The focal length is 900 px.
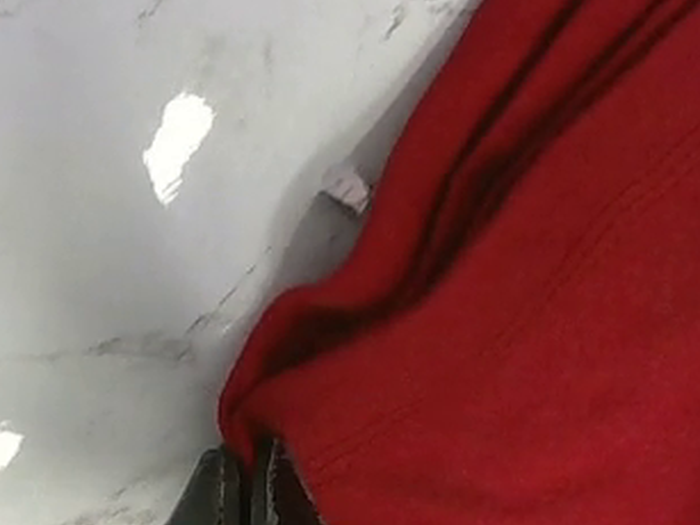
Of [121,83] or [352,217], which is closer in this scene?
[121,83]

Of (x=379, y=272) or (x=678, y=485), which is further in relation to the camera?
(x=678, y=485)

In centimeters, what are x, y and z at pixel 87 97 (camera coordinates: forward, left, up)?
(11.4, 3.4, 2.1)

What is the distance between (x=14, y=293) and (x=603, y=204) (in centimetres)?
9.0

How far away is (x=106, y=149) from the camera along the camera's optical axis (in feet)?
0.388

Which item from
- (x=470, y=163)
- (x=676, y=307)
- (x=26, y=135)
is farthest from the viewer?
(x=676, y=307)

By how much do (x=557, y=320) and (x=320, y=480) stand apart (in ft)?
0.156

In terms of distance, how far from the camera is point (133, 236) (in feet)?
0.409

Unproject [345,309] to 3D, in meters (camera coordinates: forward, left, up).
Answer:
(0.140, 0.001, -0.007)

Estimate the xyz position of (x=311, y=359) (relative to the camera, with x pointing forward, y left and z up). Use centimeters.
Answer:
(14.1, 0.6, -1.5)

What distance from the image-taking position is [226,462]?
12.9 cm

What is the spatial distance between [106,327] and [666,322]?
95mm

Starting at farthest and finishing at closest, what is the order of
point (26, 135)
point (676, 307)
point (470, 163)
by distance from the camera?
point (676, 307), point (470, 163), point (26, 135)

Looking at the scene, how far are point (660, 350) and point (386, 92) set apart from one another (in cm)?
6.9

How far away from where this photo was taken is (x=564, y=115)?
0.140m

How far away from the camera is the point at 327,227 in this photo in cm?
13.7

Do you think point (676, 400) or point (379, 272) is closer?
point (379, 272)

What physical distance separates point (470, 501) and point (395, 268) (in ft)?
0.162

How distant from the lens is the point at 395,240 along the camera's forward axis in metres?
0.137

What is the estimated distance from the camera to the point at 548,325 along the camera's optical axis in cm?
15.1

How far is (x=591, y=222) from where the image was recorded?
5.77 inches

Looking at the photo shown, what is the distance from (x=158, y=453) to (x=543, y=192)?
73 millimetres

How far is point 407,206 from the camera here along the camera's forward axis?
136mm
